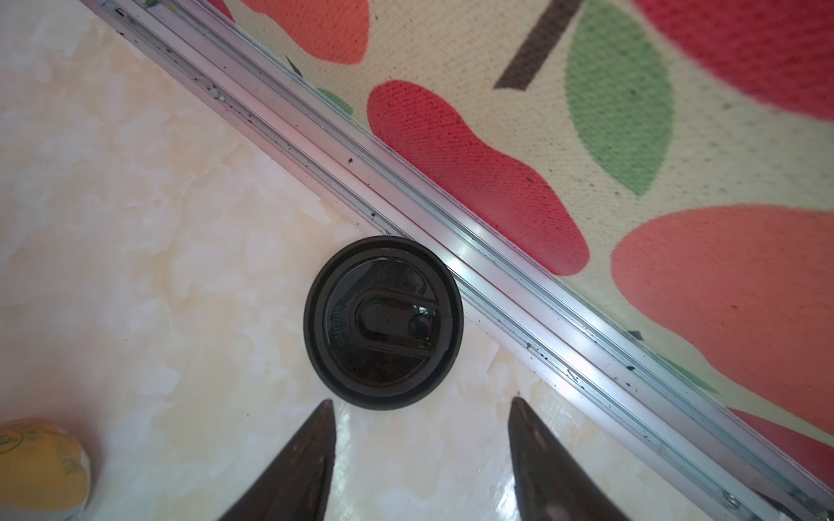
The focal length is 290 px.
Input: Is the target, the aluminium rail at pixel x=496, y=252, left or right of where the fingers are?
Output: Right.
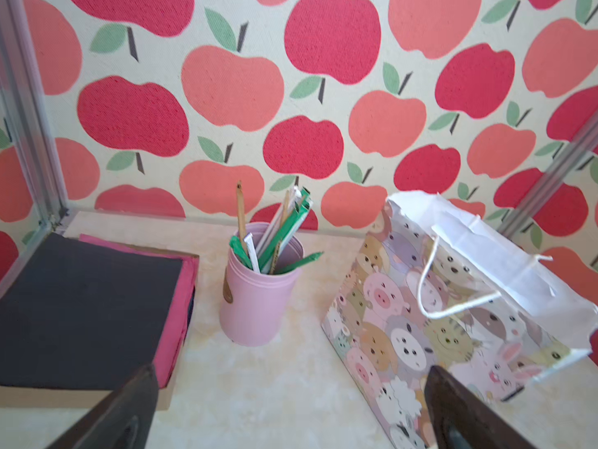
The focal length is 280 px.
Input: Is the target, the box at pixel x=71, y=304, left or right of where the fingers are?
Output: Left.
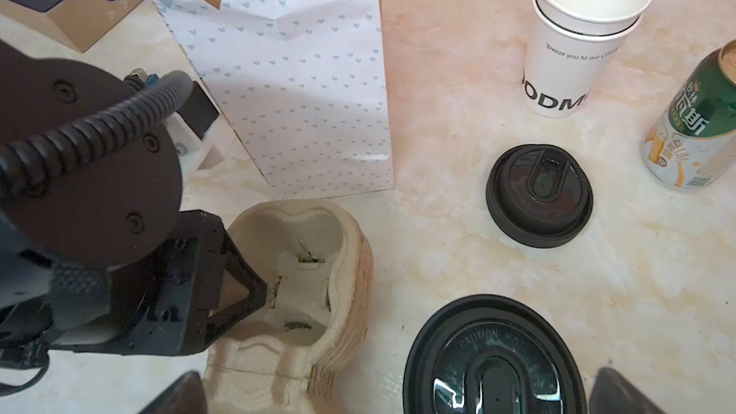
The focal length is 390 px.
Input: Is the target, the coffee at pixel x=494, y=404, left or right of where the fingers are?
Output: Right.
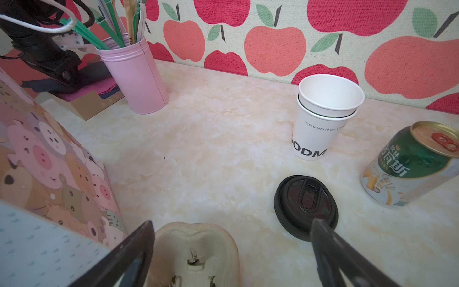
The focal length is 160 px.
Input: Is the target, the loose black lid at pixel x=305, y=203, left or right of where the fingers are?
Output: Right.
